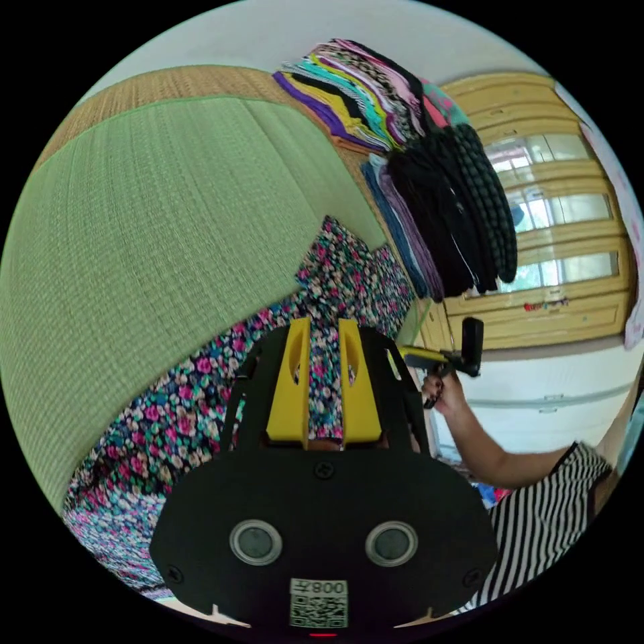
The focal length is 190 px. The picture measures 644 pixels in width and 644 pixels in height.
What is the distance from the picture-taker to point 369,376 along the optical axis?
3.29 inches

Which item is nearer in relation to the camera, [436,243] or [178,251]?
[178,251]

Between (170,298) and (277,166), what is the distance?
0.876 ft

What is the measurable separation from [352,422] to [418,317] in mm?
485

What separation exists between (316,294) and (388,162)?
371 millimetres

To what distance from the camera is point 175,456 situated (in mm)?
125

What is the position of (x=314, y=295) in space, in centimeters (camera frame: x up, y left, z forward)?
(4.5, 1.4, 26.1)

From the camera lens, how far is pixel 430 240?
407mm

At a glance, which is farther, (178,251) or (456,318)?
(456,318)

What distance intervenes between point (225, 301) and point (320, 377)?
14.8cm

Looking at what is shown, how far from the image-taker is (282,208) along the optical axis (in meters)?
0.243

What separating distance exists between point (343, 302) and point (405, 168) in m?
0.356

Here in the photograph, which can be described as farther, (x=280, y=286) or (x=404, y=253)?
(x=404, y=253)

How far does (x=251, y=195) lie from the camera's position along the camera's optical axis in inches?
8.35

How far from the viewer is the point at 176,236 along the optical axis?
0.499ft

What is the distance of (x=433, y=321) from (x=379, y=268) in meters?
1.232

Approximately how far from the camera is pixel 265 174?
22.6 centimetres

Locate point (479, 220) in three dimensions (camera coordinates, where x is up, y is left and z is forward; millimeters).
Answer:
(239, -344, 294)

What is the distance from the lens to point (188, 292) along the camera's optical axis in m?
0.162

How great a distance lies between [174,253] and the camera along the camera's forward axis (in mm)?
152

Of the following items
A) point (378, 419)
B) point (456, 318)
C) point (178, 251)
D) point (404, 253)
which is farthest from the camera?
point (456, 318)

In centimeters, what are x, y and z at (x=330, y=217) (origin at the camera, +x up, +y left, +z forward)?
(19.7, -1.0, 30.6)

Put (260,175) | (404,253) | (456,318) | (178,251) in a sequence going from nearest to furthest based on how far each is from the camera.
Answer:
(178,251) → (260,175) → (404,253) → (456,318)
